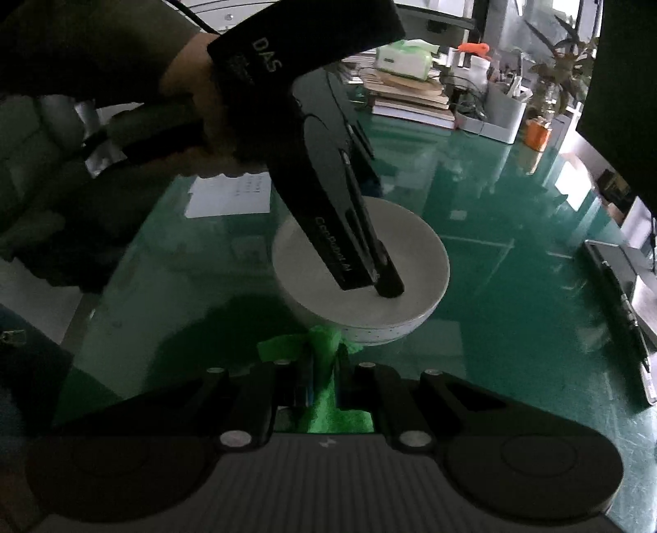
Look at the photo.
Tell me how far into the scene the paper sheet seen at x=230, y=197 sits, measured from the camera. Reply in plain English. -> In camera coordinates, the paper sheet seen at x=230, y=197 has a depth of 303 mm.
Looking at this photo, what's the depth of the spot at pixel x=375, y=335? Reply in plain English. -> The spot at pixel x=375, y=335 has a depth from the camera of 157 mm.
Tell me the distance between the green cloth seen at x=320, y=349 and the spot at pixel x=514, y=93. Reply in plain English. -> Going straight from the green cloth seen at x=320, y=349 to the spot at pixel x=514, y=93 covers 558 mm.
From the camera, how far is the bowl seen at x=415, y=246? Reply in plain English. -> The camera depth at the bowl seen at x=415, y=246 is 203 mm.
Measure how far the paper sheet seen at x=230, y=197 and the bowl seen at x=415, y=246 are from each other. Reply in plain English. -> The estimated distance from the bowl seen at x=415, y=246 to the paper sheet seen at x=230, y=197 is 200 mm.
